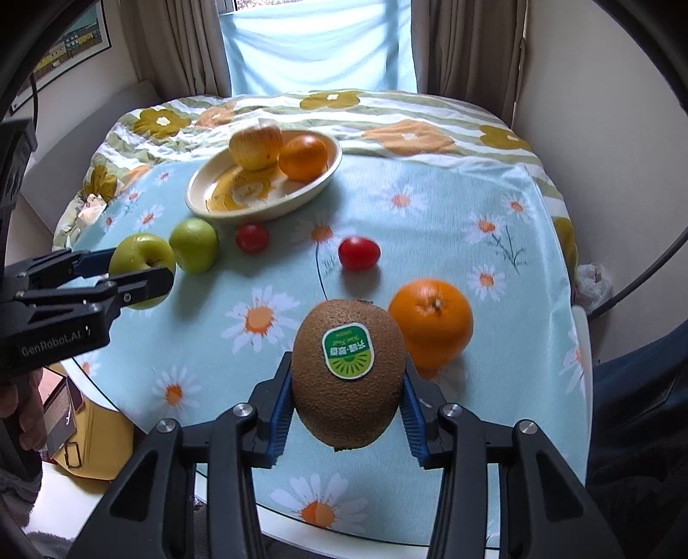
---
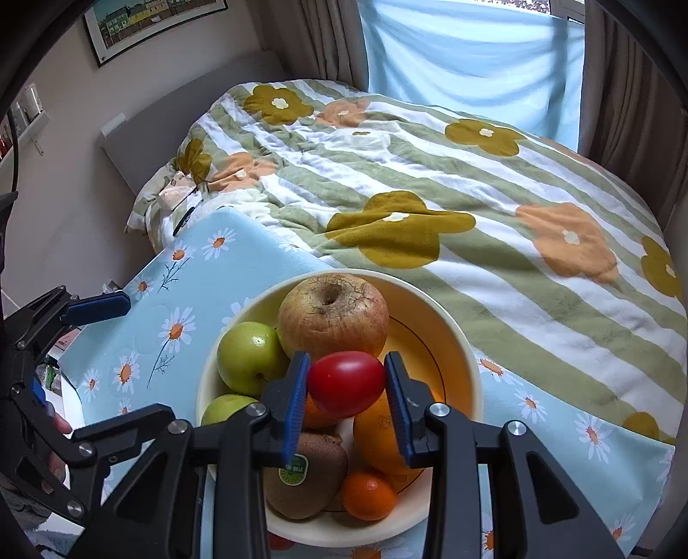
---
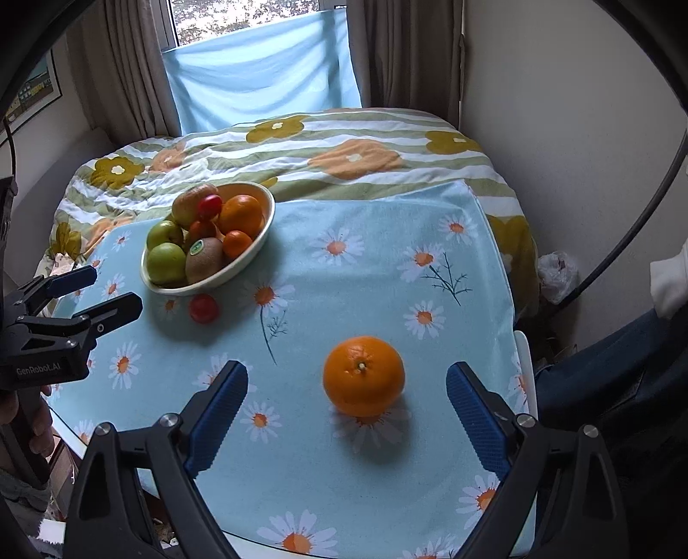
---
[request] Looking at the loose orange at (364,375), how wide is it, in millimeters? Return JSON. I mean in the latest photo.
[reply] {"estimate_mm": 59}
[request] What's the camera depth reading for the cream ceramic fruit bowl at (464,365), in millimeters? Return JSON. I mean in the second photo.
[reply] {"estimate_mm": 152}
